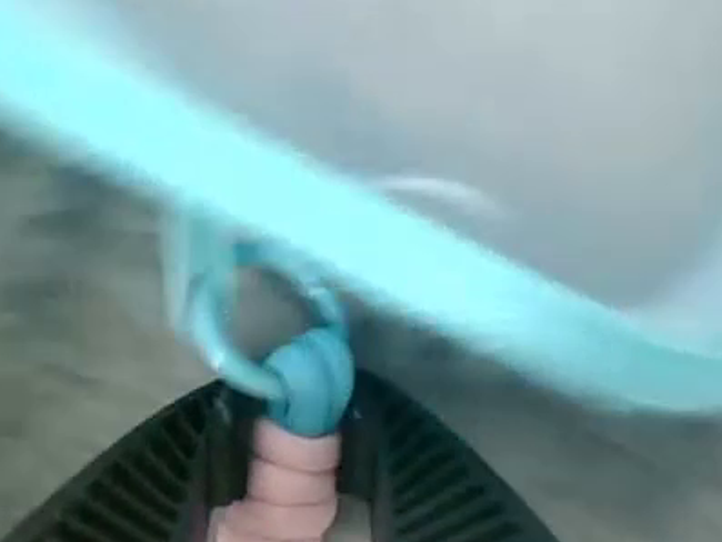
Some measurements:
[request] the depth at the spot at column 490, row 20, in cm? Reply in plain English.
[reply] Maybe 11.6 cm.
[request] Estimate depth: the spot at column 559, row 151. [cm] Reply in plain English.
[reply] The spot at column 559, row 151 sits about 11.6 cm away.
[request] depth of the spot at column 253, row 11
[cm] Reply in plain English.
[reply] I'd say 11.7 cm.
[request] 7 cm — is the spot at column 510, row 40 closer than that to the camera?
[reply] No.
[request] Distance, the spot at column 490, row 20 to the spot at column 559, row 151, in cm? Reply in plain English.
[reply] Around 2.1 cm, point to point.
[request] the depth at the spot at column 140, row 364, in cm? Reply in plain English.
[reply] 12.2 cm from the camera.
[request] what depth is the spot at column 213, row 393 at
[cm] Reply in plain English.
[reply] I'd estimate 11.7 cm.
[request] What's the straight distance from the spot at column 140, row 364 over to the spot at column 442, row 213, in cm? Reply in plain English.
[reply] approx 5.0 cm
